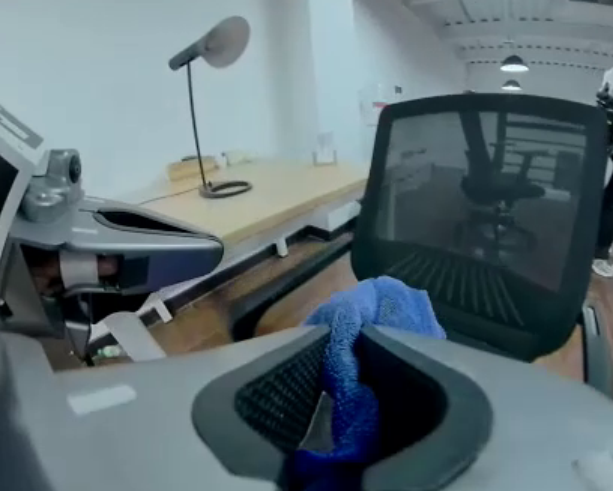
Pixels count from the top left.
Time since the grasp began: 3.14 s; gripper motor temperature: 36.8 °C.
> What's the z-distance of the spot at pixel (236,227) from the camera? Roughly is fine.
~438 mm
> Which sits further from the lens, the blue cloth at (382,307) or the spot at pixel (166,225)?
the spot at pixel (166,225)
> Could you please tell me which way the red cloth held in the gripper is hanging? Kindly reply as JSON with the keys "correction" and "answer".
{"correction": "The cloth in the gripper is blue, not red.", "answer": "It hangs down between the gripper's jaws, with part of it bunched up beyond them."}
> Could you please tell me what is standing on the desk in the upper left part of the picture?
It is a desk lamp with a thin dark stem and a round base.
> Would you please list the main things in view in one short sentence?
In view are a gripper holding a cloth, another grey robotic device, a wooden desk with a lamp, office chairs and hanging ceiling lights.
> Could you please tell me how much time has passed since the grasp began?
3.14 s
